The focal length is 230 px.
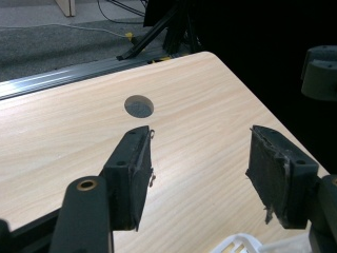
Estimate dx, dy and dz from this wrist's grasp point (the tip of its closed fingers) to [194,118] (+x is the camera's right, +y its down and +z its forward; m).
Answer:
(0.029, -0.022, 0.291)

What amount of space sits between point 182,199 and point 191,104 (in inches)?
7.01

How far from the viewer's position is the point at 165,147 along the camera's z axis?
0.355 meters

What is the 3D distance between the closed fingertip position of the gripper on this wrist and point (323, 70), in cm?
9.2

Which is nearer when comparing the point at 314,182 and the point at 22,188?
the point at 314,182

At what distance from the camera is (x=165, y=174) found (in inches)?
12.95

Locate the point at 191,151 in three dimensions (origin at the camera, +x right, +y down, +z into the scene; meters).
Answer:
(0.036, 0.039, 0.362)

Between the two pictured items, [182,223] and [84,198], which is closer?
[84,198]

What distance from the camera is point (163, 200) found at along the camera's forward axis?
0.306 metres

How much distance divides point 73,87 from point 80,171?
0.145 metres

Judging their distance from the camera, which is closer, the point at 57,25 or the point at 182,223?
the point at 182,223

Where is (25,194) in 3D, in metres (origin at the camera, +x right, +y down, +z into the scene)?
(-0.163, 0.078, 0.272)

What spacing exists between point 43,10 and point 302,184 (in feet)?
5.696

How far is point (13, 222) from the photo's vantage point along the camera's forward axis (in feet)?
0.830

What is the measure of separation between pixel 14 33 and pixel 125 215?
4.989 feet

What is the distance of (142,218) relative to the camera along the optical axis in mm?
287

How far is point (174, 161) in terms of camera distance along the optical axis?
34.4 cm

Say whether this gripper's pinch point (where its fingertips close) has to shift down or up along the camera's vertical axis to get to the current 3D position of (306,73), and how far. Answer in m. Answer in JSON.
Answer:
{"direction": "up", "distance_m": 0.042}

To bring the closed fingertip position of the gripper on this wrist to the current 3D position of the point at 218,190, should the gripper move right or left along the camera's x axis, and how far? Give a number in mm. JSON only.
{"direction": "right", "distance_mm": 57}

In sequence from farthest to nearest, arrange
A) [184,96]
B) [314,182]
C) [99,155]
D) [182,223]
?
[184,96], [99,155], [182,223], [314,182]

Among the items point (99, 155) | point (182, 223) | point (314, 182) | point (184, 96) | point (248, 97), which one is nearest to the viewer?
point (314, 182)

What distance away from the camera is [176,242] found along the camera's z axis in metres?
0.280

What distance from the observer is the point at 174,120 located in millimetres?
389

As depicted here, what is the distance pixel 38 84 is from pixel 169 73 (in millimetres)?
872

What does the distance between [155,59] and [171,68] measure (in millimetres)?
1010

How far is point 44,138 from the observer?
316 millimetres

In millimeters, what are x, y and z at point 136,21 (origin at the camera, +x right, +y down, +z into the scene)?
(-223, -738, 1622)
